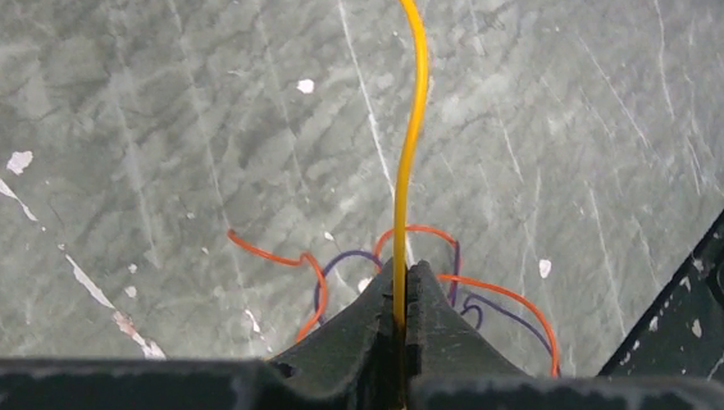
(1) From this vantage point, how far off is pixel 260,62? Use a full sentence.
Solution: The distance between the camera and pixel 260,62 comes out to 24.9cm.
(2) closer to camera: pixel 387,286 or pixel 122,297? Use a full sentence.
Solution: Comparing pixel 387,286 and pixel 122,297, the smaller distance from the camera belongs to pixel 387,286.
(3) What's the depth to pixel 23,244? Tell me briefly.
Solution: Pixel 23,244 sits 21.2cm from the camera.
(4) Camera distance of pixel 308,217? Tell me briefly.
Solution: The estimated depth of pixel 308,217 from the camera is 25.1cm.
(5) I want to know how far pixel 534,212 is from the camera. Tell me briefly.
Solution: From the lens, pixel 534,212 is about 29.9cm away.
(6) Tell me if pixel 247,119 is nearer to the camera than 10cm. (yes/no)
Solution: no
